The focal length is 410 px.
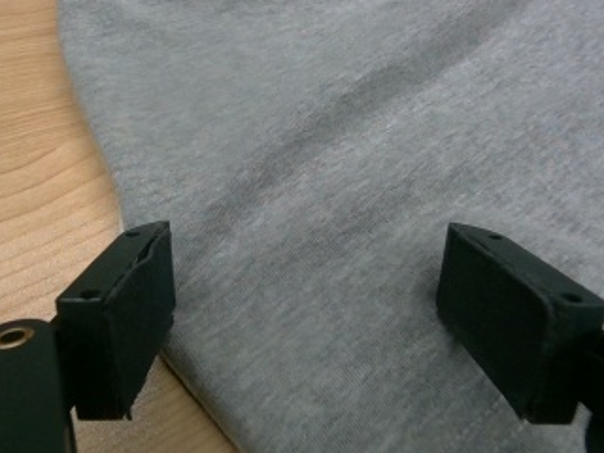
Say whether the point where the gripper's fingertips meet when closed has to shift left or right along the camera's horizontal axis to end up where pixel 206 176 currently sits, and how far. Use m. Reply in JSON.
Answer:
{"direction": "left", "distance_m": 0.025}

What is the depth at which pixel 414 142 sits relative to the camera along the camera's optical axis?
0.123m

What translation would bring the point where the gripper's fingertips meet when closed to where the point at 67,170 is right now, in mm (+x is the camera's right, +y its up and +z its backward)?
(-75, 25, -11)

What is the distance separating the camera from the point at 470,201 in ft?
0.369

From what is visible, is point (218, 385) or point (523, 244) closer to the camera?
point (218, 385)

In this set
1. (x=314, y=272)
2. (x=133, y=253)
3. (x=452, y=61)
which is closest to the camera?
(x=133, y=253)

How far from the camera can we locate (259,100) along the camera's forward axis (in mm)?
131

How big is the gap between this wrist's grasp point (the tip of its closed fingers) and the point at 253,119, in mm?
44

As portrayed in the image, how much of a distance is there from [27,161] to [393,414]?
0.426ft

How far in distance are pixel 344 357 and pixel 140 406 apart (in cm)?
4.9

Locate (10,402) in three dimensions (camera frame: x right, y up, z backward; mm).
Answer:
(-36, -22, -47)

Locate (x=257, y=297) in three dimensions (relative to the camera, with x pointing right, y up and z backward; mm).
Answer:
(-10, -16, -93)

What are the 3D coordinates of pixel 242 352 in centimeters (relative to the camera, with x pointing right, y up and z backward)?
(-1.3, -2.7, -8.6)

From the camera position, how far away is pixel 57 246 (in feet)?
0.365

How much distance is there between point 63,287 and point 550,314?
11.0cm

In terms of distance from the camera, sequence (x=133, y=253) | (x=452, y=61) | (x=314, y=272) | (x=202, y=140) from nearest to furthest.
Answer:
(x=133, y=253)
(x=314, y=272)
(x=202, y=140)
(x=452, y=61)

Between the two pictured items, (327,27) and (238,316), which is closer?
(238,316)

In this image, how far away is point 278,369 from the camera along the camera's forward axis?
8.5 centimetres

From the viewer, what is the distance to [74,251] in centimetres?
11.1

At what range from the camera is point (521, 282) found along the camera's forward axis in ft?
0.236

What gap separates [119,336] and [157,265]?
0.020 m

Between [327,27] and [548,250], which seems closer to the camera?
[548,250]

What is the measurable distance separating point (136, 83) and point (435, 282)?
11.4 centimetres

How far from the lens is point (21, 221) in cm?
11.4

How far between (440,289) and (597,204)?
54mm

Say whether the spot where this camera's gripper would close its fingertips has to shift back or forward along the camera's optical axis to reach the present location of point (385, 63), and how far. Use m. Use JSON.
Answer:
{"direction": "forward", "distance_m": 0.029}

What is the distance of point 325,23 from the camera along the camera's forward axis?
0.163 metres
